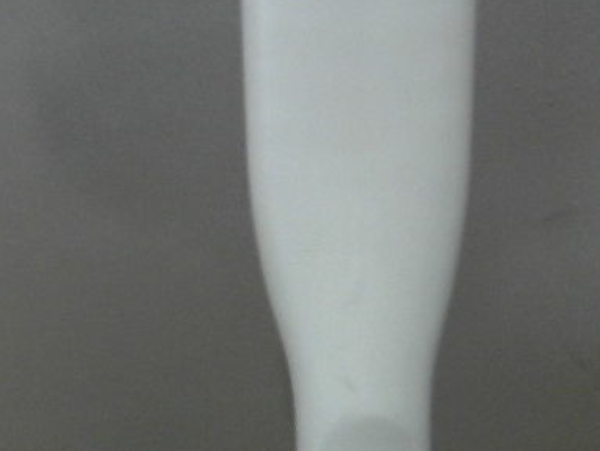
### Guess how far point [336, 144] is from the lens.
About 11.4 cm

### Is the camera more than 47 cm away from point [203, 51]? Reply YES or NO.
NO

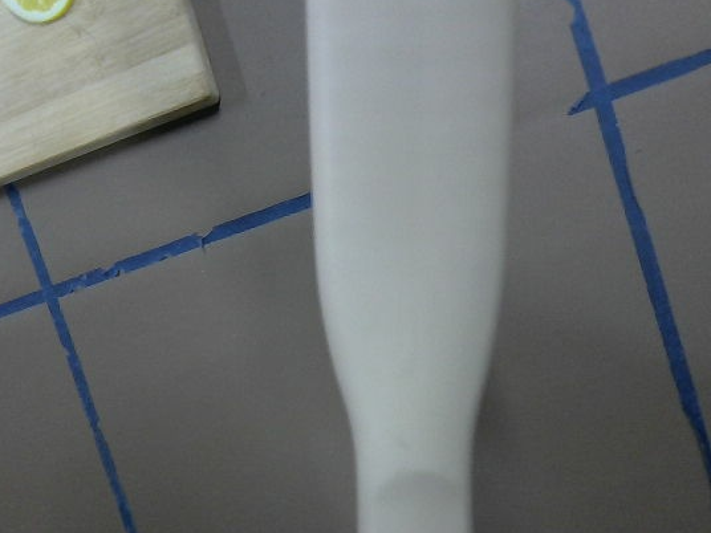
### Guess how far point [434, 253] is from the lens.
About 10.8 cm

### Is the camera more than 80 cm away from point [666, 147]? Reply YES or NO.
NO

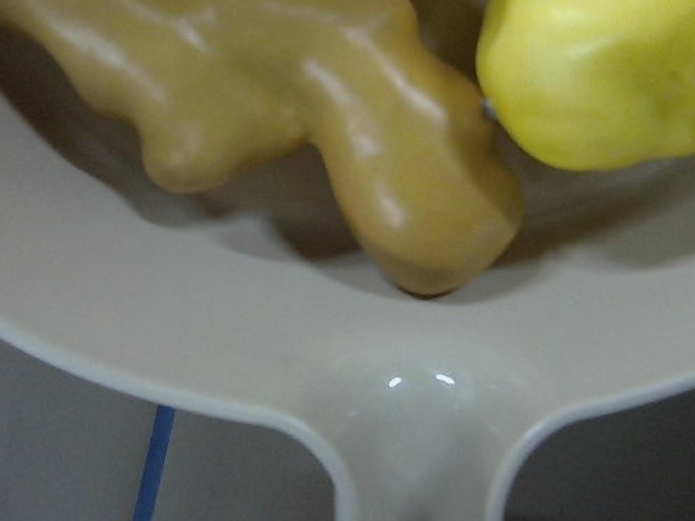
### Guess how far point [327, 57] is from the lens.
About 14.3 cm

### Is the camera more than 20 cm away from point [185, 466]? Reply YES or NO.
YES

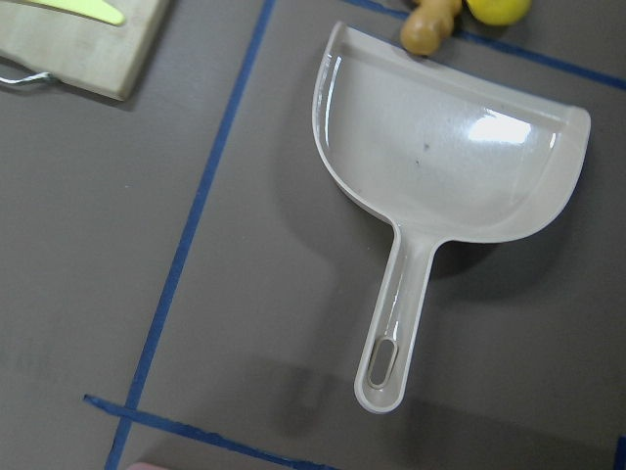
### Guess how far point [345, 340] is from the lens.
About 37.5 cm

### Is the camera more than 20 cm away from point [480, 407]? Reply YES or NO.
YES

